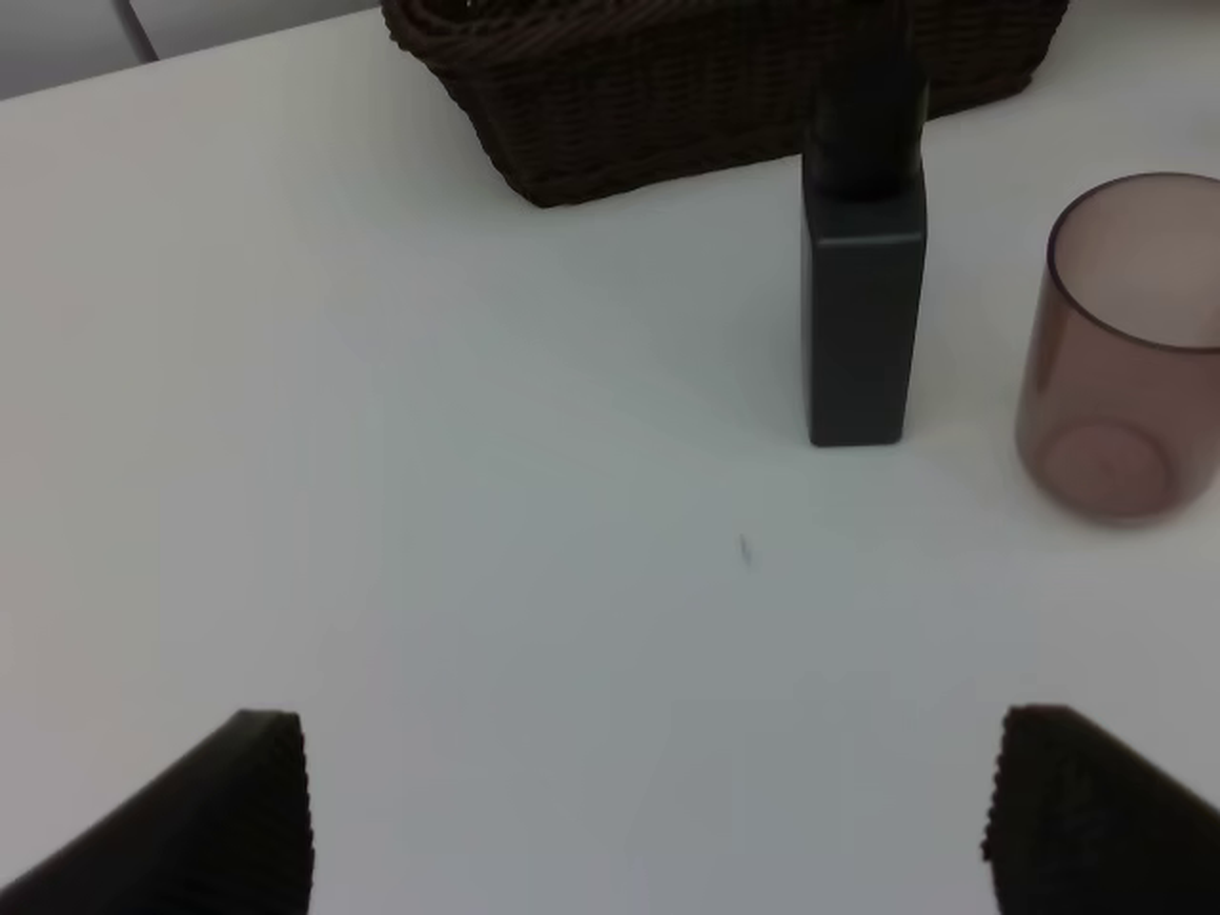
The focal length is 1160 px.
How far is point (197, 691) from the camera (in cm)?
39.7
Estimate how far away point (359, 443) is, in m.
0.452
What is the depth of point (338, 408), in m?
0.463
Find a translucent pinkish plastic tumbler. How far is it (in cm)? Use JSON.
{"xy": [1119, 399], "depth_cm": 33.3}
